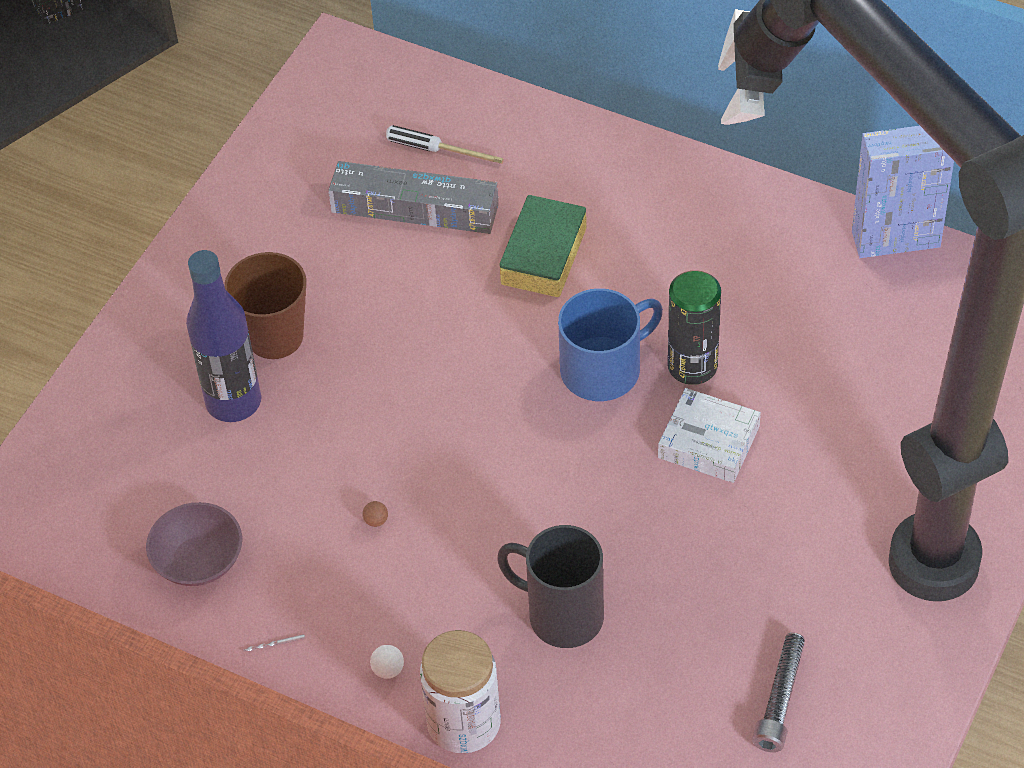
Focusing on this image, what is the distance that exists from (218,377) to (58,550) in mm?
239

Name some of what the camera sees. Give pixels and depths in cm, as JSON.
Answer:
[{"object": "can", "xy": [694, 327], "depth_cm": 255.0}, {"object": "bowl", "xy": [194, 543], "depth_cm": 253.7}]

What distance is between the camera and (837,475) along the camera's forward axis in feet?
8.40

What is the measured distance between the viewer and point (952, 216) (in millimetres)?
2924

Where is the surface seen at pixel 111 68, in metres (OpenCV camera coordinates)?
(-0.631, -0.497, 3.939)

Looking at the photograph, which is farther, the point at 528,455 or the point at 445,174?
the point at 445,174

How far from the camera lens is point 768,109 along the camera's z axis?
293.2 centimetres

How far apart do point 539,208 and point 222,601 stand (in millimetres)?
572

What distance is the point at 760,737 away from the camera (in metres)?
2.36

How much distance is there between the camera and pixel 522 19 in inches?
118.72

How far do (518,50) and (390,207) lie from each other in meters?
0.39

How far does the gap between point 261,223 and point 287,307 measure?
21.8cm

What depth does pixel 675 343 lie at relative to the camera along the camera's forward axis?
101.83 inches

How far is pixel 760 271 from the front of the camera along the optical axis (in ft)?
8.93

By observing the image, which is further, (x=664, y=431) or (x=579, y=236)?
(x=579, y=236)

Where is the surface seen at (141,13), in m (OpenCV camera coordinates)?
(-0.593, -0.593, 4.002)

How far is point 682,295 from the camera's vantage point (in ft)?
8.32

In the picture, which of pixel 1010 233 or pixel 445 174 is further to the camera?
pixel 445 174
